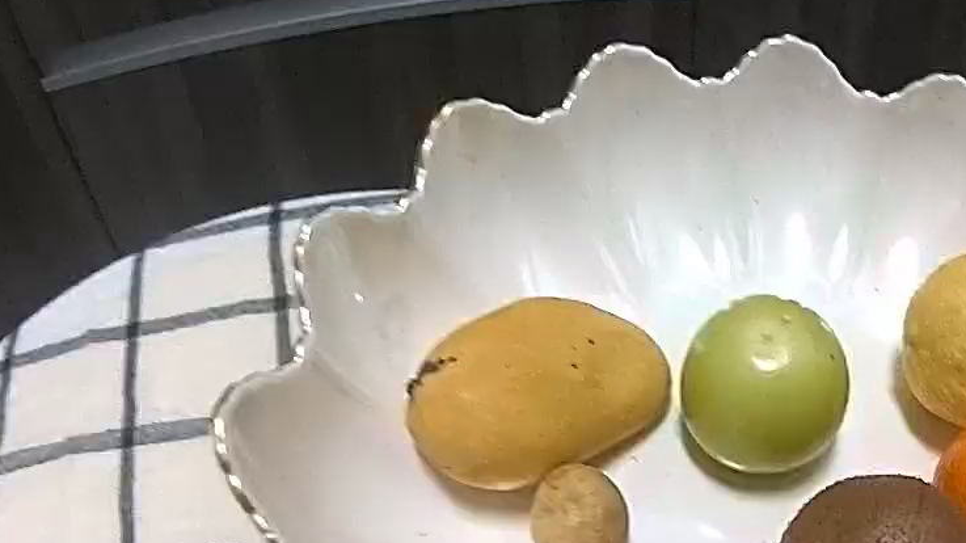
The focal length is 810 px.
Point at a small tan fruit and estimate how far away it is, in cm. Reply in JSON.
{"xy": [578, 520], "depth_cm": 19.6}
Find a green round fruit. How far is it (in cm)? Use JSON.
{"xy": [762, 382], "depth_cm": 20.2}
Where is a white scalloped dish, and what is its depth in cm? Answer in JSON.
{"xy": [650, 192], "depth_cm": 27.2}
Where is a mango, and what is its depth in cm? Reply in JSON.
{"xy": [535, 391], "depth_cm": 20.7}
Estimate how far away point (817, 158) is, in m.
0.269
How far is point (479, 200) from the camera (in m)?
0.251
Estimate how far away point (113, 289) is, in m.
0.316
